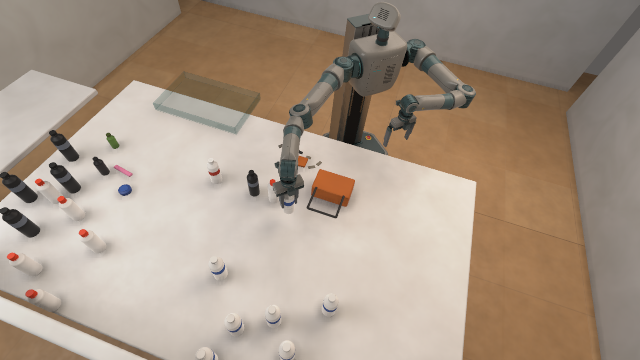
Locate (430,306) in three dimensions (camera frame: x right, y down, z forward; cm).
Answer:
(48.5, 55.5, 147.8)

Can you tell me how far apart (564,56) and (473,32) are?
3.054ft

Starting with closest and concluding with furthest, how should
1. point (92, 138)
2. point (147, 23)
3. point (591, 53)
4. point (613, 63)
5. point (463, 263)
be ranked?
point (463, 263), point (92, 138), point (613, 63), point (591, 53), point (147, 23)

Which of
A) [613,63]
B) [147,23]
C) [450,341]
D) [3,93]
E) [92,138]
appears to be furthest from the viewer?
[147,23]

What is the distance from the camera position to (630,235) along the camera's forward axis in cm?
218.2

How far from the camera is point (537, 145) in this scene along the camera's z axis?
10.421ft

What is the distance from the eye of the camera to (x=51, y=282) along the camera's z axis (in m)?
1.44

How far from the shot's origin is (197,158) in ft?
6.15

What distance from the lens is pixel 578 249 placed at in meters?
2.55

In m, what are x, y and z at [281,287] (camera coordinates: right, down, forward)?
(-0.170, 0.474, 1.485)

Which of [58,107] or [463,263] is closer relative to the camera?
[463,263]

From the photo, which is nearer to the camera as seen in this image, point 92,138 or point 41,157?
point 92,138

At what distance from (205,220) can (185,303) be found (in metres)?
0.40

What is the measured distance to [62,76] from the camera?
9.622 feet

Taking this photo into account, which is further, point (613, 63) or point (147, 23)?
point (147, 23)

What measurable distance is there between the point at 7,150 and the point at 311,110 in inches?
65.01

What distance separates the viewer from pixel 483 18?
3408mm

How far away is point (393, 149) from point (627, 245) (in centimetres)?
172.6

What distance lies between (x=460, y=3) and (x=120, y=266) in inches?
144.24

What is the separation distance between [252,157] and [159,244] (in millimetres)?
655

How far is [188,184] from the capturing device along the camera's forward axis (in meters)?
1.77

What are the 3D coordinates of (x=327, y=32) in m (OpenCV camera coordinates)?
(0.091, -1.788, 4.080)

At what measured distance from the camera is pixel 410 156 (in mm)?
2995
